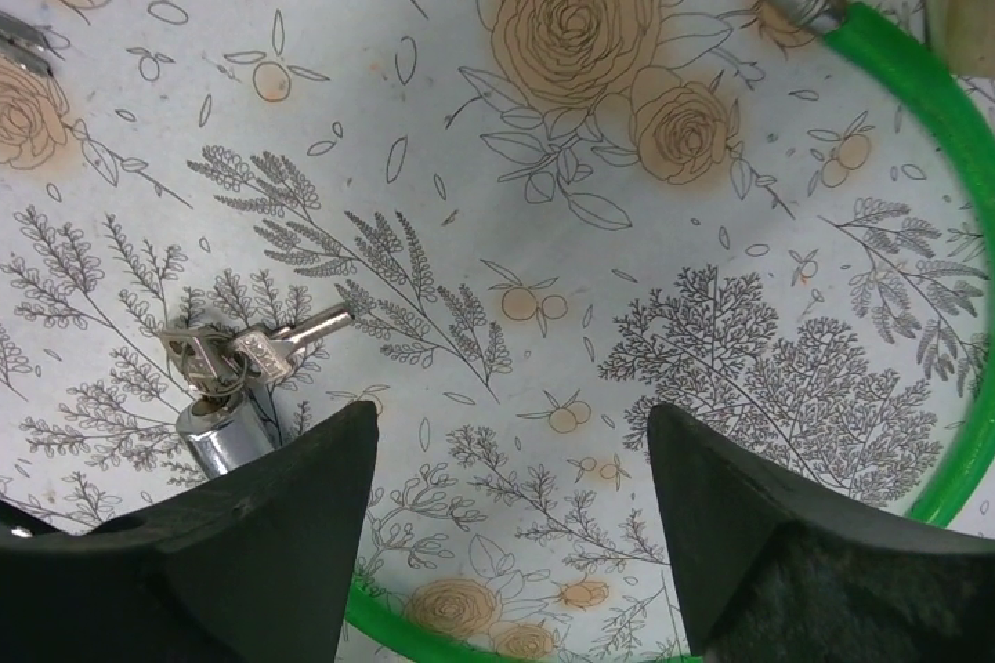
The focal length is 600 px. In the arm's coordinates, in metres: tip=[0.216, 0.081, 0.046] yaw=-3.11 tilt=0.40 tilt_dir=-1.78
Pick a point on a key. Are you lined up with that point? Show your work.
Key: pixel (271, 351)
Going straight down, the gripper lands at: (499, 332)
Offset right in the picture ≈ -0.069 m
Offset up in the picture ≈ -0.001 m
Picture right, in the arm's axes = (cos(yaw), sin(yaw)) = (cos(-3.11), sin(-3.11)) = (-1.000, -0.032)
Picture up, in the arm's axes = (-sin(yaw), cos(yaw)) = (0.032, -1.000)
Move = offset right * picture right + offset up * picture up = -0.069 * (-1.000, -0.032) + (-0.001) * (0.032, -1.000) = (0.069, 0.003) m
Target = tip + move = (0.216, 0.081) + (0.069, 0.003) = (0.285, 0.084) m
Distance to move = sqrt(0.069^2 + 0.003^2) = 0.069 m
Lined up (within 0.02 m)? 0.069 >= 0.02, so no
